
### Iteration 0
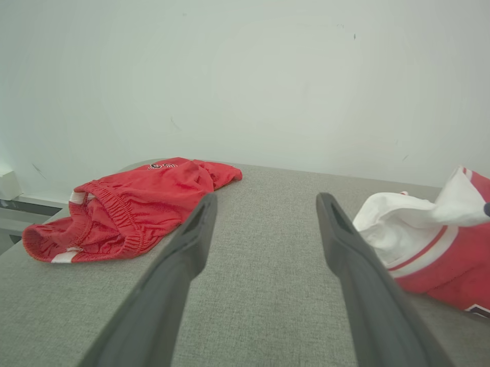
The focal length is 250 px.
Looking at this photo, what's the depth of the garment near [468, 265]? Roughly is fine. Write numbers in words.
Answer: eighteen centimetres
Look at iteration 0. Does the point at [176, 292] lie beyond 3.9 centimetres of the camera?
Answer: yes

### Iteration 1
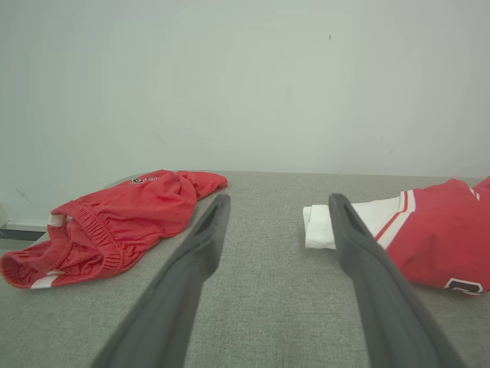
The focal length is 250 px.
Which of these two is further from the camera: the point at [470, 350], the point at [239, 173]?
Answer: the point at [239, 173]
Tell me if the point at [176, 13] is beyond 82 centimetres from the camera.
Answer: no
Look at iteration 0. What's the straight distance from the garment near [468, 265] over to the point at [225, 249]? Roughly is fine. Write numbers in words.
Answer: twenty-two centimetres
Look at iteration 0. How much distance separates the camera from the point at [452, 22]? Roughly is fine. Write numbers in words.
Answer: forty-five centimetres
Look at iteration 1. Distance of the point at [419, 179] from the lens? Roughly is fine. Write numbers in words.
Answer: forty-two centimetres
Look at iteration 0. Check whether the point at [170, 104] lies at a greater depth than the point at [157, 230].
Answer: yes
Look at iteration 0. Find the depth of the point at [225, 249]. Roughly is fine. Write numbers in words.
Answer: twenty-six centimetres
